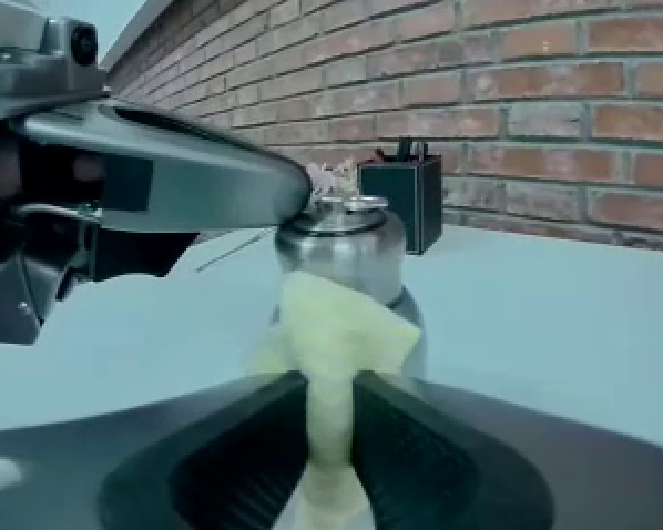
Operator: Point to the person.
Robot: I'd need a view that shows the person, and this one doesn't.
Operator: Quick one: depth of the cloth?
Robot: The depth of the cloth is 10.7 centimetres.
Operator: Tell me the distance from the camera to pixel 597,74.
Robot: The camera's distance to pixel 597,74 comes out to 34.0 centimetres.
